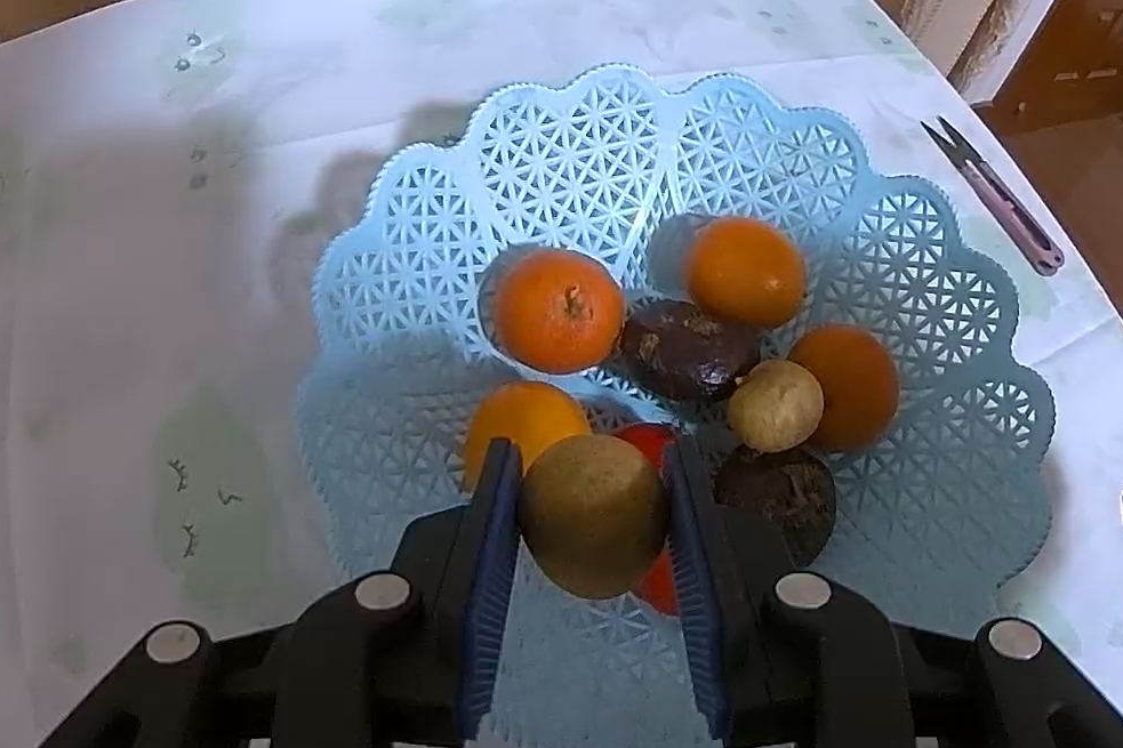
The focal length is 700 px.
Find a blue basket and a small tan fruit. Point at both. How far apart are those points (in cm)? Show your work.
Blue basket: at (978, 461), depth ≈ 19.1 cm
Small tan fruit: at (778, 403), depth ≈ 18.9 cm
Difference across the image ≈ 7.3 cm
Depth difference = 19.1 − 18.9 = 0.2 cm
Straight-line distance = √(difference across the image² + depth difference²) = √(7.3² + 0.2²) = 7.3 cm
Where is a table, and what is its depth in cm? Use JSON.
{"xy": [27, 324], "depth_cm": 20.6}
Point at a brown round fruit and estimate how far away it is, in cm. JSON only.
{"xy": [592, 514], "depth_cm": 10.8}
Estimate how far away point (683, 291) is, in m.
0.24
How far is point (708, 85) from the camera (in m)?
0.24
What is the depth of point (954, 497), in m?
0.19
